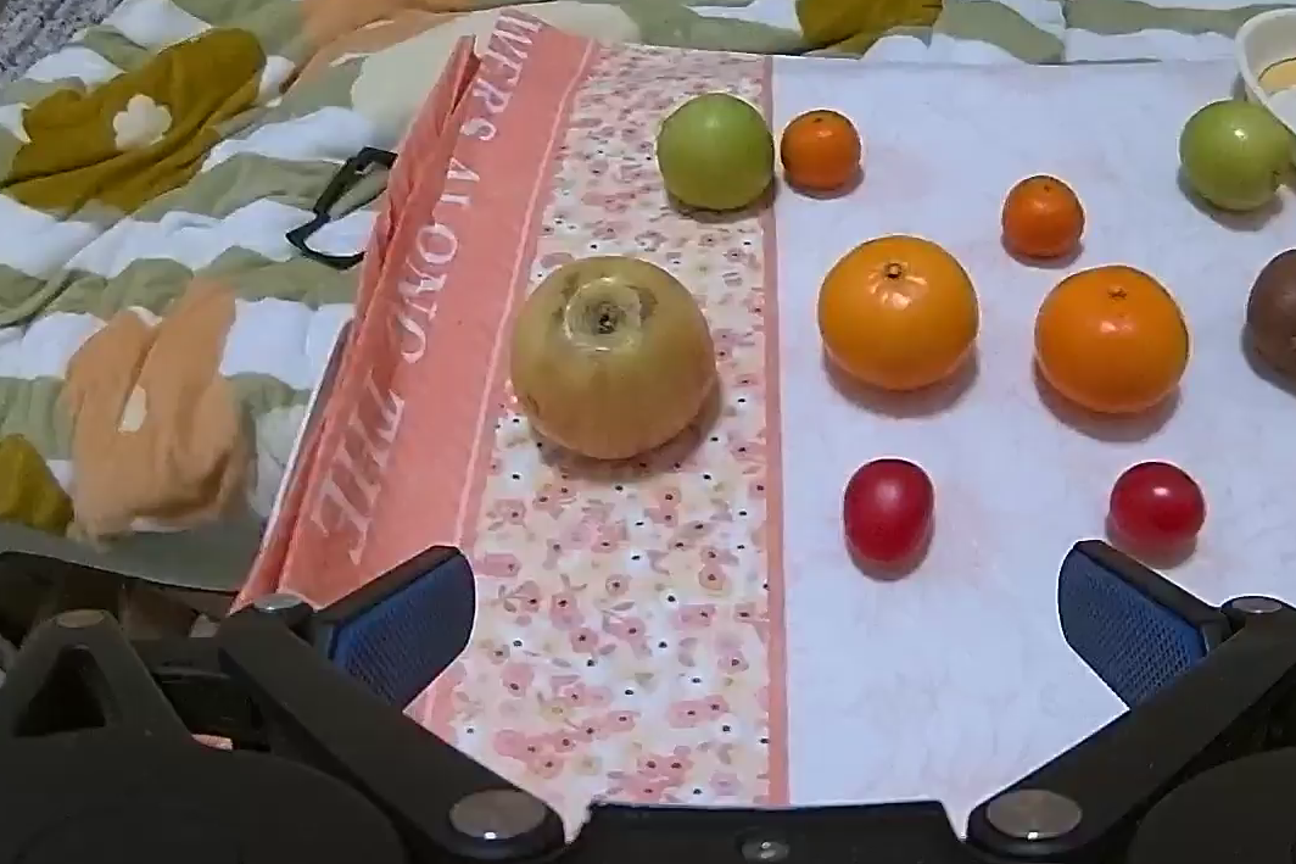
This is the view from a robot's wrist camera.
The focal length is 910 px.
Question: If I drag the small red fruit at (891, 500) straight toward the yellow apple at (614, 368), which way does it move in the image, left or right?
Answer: left

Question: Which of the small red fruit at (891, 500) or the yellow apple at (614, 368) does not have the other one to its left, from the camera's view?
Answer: the yellow apple

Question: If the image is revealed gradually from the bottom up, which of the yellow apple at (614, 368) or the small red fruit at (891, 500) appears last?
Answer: the yellow apple

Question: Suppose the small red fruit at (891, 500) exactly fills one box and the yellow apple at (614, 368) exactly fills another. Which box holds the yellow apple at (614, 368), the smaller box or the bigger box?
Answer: the bigger box

